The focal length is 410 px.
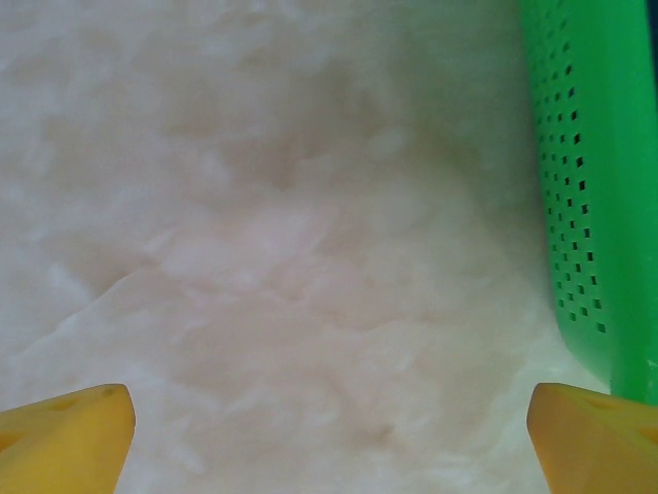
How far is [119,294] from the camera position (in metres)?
0.182

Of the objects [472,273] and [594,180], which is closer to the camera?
[594,180]

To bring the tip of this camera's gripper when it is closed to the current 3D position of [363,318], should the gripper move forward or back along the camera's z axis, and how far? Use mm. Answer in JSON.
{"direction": "forward", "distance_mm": 86}

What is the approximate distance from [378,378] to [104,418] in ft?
0.392

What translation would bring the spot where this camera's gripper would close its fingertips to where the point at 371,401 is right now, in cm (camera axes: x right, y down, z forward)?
(1.8, 3.1, 8.4)

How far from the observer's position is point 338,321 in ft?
0.589

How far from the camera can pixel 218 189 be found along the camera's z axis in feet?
0.603

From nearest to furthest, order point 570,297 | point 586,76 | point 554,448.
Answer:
point 554,448 → point 586,76 → point 570,297

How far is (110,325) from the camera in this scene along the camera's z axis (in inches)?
7.15

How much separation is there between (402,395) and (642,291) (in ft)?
0.336

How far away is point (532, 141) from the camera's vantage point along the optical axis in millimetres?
181

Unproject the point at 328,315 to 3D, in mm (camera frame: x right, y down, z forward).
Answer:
(0, 28, 180)

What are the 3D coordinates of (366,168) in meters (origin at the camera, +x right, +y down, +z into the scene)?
(0.017, -0.037, 0.183)

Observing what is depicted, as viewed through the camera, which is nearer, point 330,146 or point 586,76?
point 586,76

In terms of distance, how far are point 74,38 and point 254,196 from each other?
11.5cm

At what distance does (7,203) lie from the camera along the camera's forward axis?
0.609 ft

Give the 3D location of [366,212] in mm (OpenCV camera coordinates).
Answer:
(17, -17, 182)

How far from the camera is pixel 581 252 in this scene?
0.455 ft

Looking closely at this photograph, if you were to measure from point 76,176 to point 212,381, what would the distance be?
4.45 inches

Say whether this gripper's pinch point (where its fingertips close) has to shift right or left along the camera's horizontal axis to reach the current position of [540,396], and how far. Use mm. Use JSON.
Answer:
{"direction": "right", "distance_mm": 47}

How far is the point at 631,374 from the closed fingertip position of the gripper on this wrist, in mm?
83

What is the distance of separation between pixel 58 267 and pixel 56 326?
27mm

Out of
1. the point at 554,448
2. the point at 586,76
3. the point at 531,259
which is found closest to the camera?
the point at 554,448

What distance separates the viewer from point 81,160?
0.186 m

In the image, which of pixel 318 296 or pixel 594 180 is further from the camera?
pixel 318 296

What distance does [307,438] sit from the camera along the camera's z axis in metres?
0.177

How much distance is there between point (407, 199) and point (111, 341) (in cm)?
14.8
